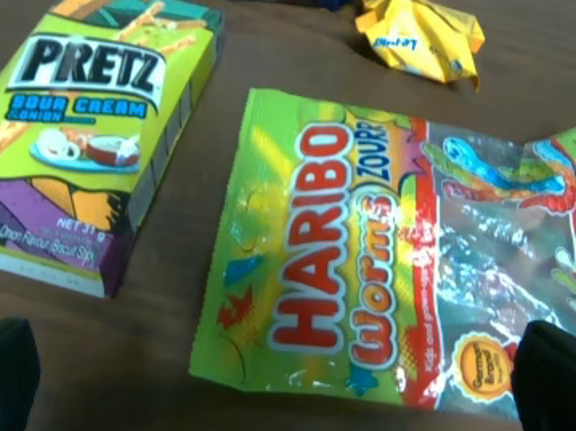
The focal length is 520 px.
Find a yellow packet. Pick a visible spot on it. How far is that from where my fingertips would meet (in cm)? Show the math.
Where the fingertips would meet: pixel (266, 348), depth ≈ 9.5 cm
Yellow packet: pixel (425, 37), depth ≈ 27.7 cm
Ahead = object depth − fingertip depth = 27.7 − 9.5 = 18.2 cm
Right of the fingertips ≈ 8.3 cm
Down from the fingertips ≈ -10.1 cm
Total distance = √(ahead² + right² + down²) = √(18.2² + 8.3² + (-10.1)²) = 22.4 cm
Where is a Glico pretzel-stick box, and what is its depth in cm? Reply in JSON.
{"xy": [28, 202], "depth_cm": 18.5}
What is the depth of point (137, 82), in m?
0.223
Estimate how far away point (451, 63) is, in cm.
27.6
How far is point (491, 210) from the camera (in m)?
0.221
